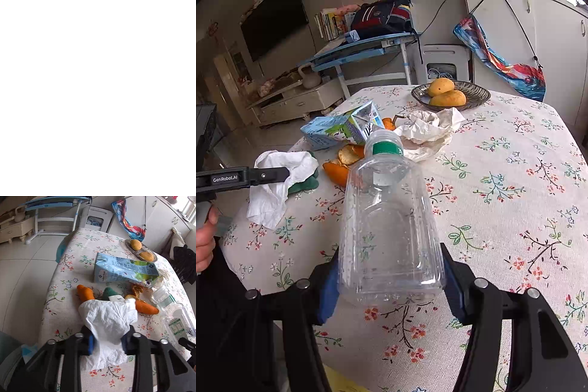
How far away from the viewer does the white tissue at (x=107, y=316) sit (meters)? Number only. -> 0.088
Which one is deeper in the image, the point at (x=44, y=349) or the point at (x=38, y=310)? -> point at (x=38, y=310)
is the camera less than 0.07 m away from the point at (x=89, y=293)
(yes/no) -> no
